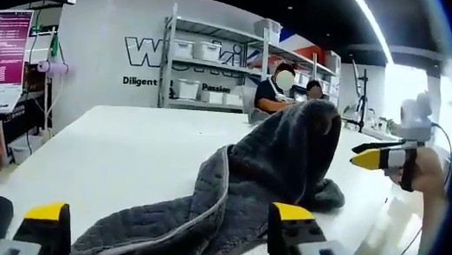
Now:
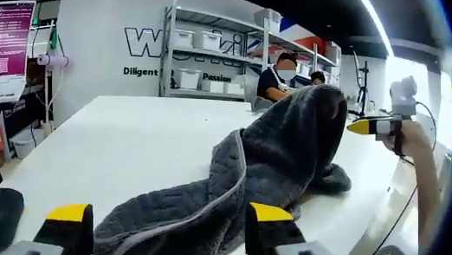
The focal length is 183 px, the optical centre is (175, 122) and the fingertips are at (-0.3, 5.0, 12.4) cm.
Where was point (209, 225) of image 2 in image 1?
[183, 245]
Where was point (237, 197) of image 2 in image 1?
[216, 217]
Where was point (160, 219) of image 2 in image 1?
[139, 234]
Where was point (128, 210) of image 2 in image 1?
[109, 224]
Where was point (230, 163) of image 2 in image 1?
[214, 181]
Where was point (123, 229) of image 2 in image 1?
[102, 243]
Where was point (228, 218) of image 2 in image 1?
[205, 238]
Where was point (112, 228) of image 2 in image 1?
[91, 241]
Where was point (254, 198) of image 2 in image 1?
[237, 217]
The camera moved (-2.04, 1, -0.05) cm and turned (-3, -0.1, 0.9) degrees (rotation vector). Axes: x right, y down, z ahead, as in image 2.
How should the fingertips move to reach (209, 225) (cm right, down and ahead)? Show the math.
In image 1: (183, 245)
Lens distortion: too large to triangulate
Depth by eye ~ 13.9 cm
Right of the camera ~ 3.0 cm
Down from the camera ~ 9.0 cm
From the fingertips = (right, down, depth) - fingertips = (3.0, 9.0, 13.9) - (-0.3, 5.0, 12.4) = (3.3, 4.0, 1.5) cm
Would closing now pinch that exact spot? no
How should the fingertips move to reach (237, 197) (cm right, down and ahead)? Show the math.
In image 1: (216, 217)
Lens distortion: too large to triangulate
Depth by eye ~ 16.0 cm
Right of the camera ~ 6.1 cm
Down from the camera ~ 7.3 cm
From the fingertips = (right, down, depth) - fingertips = (6.1, 7.3, 16.0) - (-0.3, 5.0, 12.4) = (6.4, 2.3, 3.6) cm
Would closing now pinch that exact spot? no
